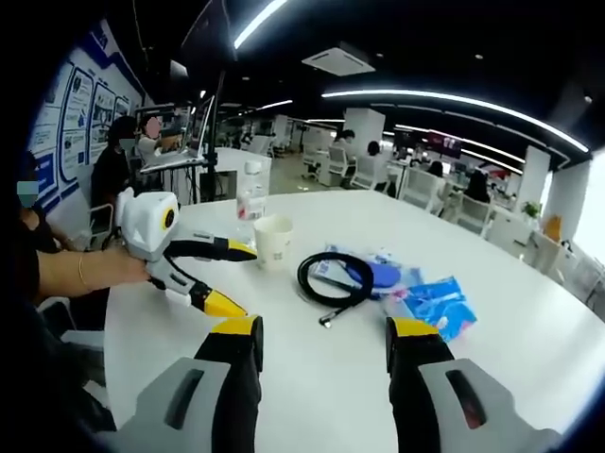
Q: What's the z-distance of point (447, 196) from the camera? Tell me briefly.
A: 108.5 in from the camera.
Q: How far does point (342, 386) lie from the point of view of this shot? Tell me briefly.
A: Close to 6.9 in.
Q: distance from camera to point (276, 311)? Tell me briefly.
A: Roughly 10.7 in.
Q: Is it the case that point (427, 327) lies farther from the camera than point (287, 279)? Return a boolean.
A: false
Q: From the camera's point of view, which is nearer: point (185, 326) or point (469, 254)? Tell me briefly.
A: Closer: point (185, 326)
